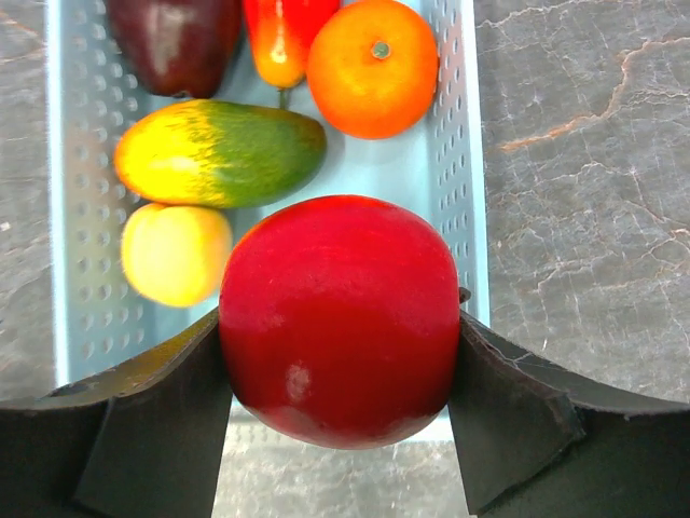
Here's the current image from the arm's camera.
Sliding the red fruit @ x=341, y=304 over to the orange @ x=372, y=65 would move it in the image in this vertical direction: up.
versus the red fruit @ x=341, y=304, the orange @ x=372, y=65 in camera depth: farther
